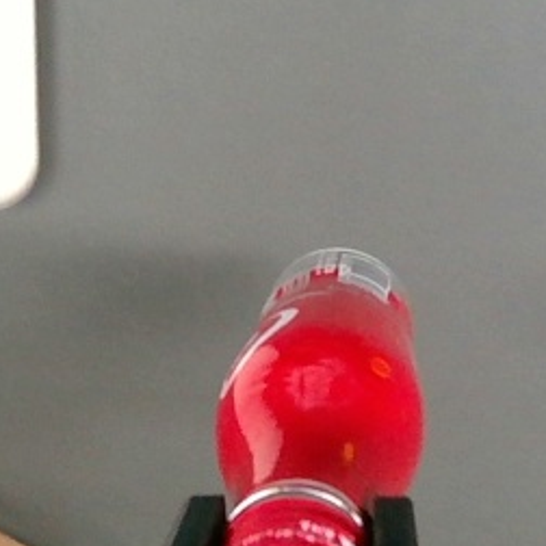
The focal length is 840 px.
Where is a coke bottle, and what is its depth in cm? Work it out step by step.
Position in the image: (321, 414)
Opposite edges: (220, 465), (415, 471)
Size in pixels = sqrt((415 - 220)^2 + (471 - 465)^2) = 195 px
Real size ≈ 4.4 cm
Depth = focal length * real size / size in pixels = 840 * 4.4 / 195 = 19.0 cm
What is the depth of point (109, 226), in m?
0.532
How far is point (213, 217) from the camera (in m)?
0.528
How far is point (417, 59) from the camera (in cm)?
50.0
